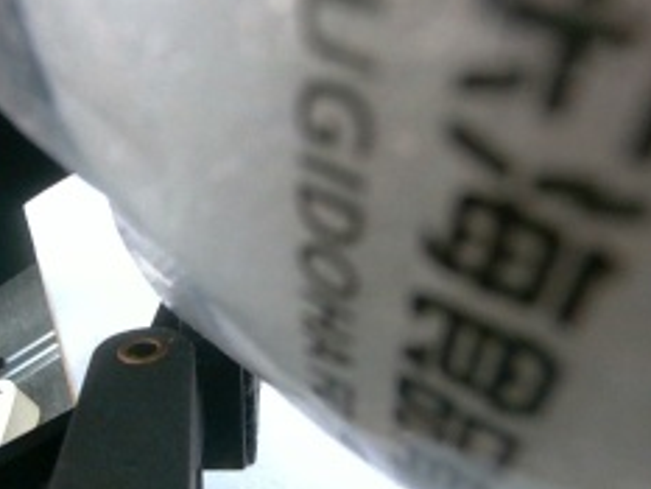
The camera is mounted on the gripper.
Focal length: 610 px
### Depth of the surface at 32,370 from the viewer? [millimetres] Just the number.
1189

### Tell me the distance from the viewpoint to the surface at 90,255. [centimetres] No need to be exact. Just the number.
33

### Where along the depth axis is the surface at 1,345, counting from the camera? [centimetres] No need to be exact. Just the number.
123

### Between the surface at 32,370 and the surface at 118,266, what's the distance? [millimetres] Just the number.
1019

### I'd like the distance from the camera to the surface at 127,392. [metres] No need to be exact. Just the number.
0.08

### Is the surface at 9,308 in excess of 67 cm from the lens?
Yes

